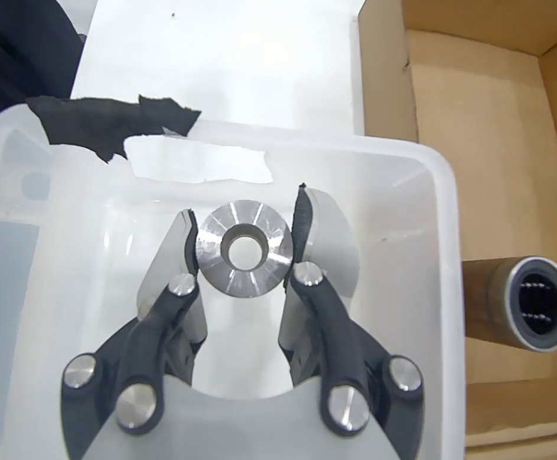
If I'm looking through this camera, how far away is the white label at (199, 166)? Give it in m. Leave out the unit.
0.144
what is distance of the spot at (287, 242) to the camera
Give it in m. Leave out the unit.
0.109
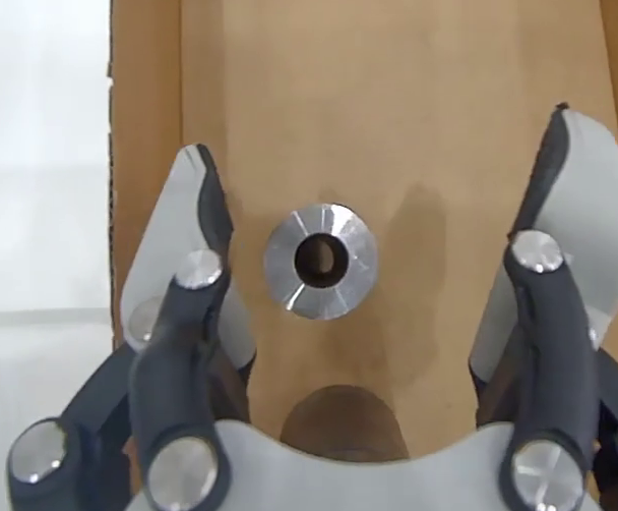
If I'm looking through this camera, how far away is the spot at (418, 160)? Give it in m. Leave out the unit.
0.209
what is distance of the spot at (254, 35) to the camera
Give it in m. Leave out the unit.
0.209
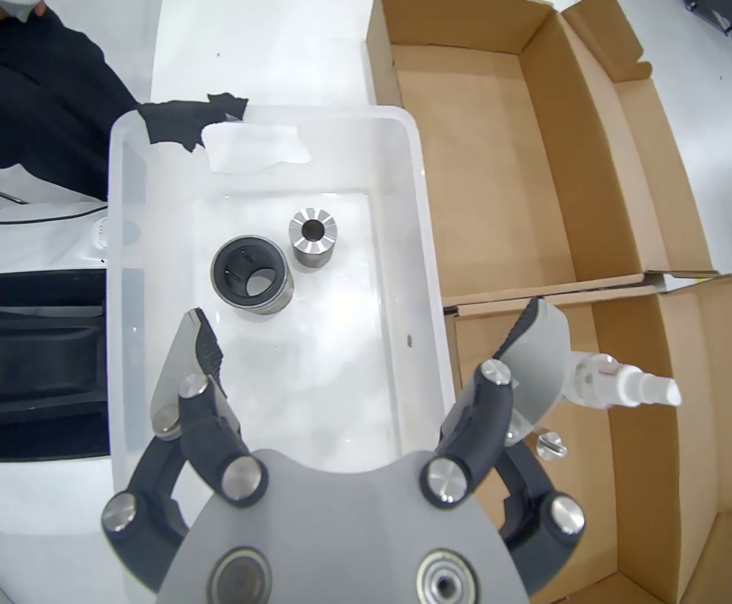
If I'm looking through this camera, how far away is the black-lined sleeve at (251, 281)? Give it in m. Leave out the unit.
0.253
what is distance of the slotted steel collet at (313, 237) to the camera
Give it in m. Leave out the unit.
0.230
